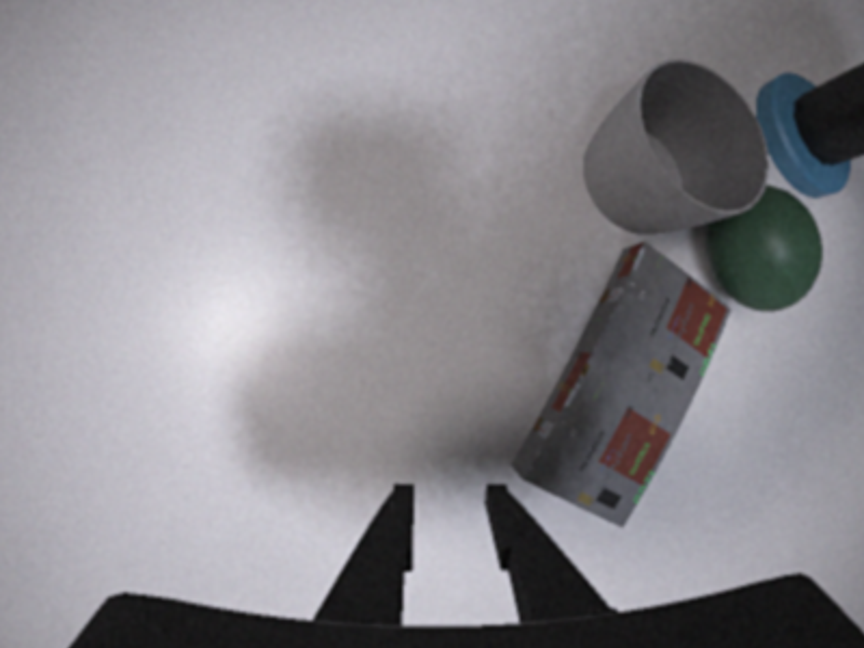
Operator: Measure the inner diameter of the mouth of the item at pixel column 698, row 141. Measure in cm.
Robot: 7 centimeters
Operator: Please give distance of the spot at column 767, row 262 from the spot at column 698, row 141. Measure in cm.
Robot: 7 centimeters
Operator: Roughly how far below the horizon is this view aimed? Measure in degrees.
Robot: 86°
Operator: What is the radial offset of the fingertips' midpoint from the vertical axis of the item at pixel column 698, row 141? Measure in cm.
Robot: 17 centimeters
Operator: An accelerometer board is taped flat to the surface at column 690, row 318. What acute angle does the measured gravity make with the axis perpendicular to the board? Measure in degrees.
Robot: 0°
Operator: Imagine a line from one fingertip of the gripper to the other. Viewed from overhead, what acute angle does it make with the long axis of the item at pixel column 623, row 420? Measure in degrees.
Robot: 62°
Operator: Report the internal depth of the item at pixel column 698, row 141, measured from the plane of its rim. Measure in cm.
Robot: 7 centimeters
